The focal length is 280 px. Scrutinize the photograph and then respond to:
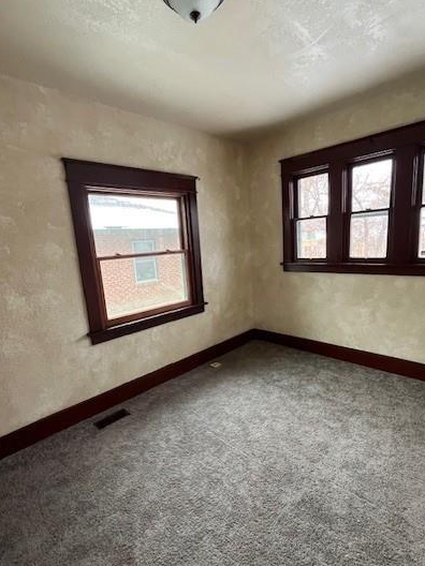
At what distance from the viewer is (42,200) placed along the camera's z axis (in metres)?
2.15

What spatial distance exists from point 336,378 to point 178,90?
2956mm

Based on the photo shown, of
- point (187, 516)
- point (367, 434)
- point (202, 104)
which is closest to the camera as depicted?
point (187, 516)

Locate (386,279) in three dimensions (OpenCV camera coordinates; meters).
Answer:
(1.72, -0.03, 2.72)

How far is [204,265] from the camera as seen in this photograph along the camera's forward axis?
3315mm

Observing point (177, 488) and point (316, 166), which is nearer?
point (177, 488)

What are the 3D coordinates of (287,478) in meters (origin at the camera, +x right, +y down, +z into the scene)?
(0.45, 1.19, 1.63)

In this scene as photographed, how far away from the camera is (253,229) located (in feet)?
12.4

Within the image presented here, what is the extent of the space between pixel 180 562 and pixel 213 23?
2720 millimetres

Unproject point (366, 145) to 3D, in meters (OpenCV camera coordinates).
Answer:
(1.47, -1.30, 2.69)

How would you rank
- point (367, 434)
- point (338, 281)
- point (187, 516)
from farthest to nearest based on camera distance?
point (338, 281)
point (367, 434)
point (187, 516)

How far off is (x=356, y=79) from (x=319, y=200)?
114 centimetres

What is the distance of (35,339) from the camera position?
2137 mm

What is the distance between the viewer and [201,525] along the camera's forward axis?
1.38 meters

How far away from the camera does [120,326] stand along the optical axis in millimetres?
2576

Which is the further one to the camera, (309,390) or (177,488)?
(309,390)

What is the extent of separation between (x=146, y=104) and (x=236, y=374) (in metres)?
2.73

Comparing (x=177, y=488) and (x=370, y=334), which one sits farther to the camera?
(x=370, y=334)

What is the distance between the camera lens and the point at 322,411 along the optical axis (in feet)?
7.43

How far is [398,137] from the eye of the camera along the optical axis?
2509 mm

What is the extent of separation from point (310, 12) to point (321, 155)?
1600 mm

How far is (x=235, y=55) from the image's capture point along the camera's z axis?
74.0 inches

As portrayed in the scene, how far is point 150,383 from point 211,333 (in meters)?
0.96
